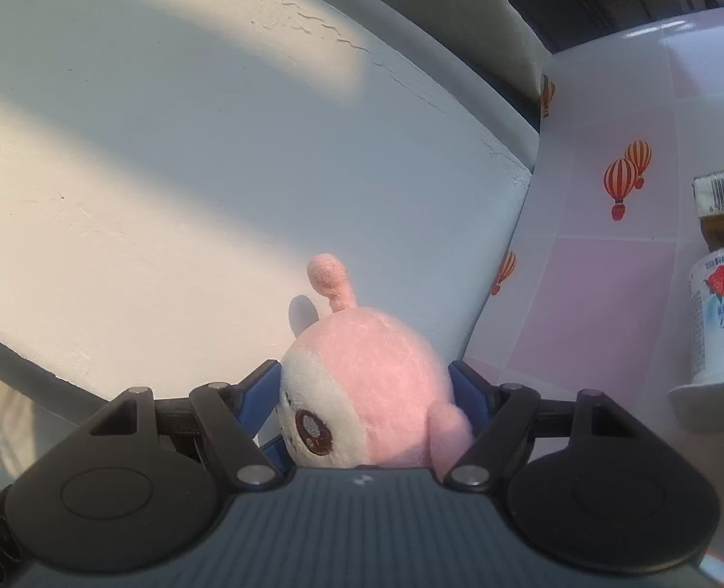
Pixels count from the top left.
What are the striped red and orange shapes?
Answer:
They are printed pictures of hot air balloons.
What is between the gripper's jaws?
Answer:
It is a soft plush toy.
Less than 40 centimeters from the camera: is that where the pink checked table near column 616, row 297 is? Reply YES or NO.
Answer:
YES
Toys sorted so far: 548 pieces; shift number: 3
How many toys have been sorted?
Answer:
548 pieces
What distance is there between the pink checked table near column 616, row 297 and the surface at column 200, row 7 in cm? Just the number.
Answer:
28.3
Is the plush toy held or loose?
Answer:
Between the gripper's jaws
